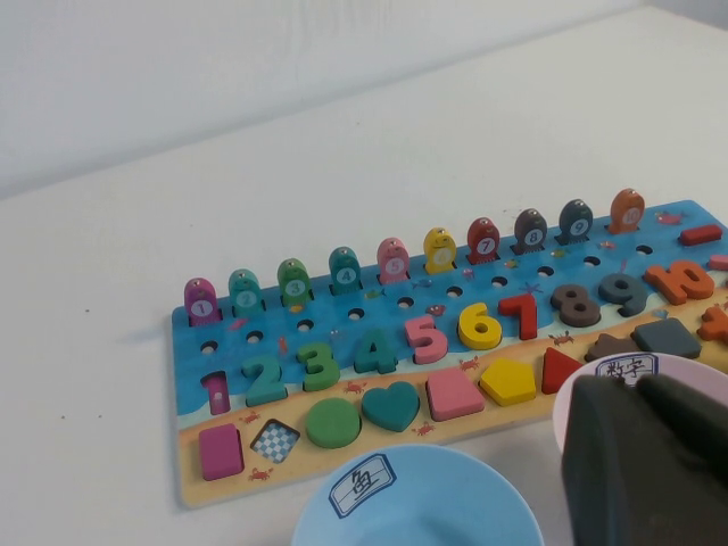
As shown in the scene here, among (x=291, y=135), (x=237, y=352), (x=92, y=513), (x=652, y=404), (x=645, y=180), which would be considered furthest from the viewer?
(x=291, y=135)

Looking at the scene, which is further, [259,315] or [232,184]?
[232,184]

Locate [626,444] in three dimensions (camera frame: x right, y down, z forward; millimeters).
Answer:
(32, 20, 86)

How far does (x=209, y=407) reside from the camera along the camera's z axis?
45.3 cm

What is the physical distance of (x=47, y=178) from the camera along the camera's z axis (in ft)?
2.330

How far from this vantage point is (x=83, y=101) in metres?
0.689

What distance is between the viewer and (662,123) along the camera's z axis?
733 millimetres

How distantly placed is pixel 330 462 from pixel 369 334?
104 mm

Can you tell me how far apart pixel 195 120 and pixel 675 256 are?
505 millimetres

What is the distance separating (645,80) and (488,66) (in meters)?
0.188

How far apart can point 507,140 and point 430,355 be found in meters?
0.341

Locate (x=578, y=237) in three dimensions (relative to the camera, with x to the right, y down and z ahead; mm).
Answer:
(175, -36, 574)

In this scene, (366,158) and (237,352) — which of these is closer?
(237,352)

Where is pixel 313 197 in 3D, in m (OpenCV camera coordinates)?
(-0.051, -0.080, 0.662)

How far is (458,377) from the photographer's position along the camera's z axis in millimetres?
450

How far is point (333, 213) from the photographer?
638mm

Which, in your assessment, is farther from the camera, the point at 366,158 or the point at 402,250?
the point at 366,158

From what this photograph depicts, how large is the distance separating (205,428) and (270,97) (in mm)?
468

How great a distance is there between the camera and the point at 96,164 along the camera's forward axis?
0.728 metres

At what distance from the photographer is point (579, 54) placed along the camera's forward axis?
0.895m

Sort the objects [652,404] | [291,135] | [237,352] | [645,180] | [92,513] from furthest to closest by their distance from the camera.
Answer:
1. [291,135]
2. [645,180]
3. [237,352]
4. [92,513]
5. [652,404]

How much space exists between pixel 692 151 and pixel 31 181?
0.657m

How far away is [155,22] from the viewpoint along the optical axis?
0.684 meters
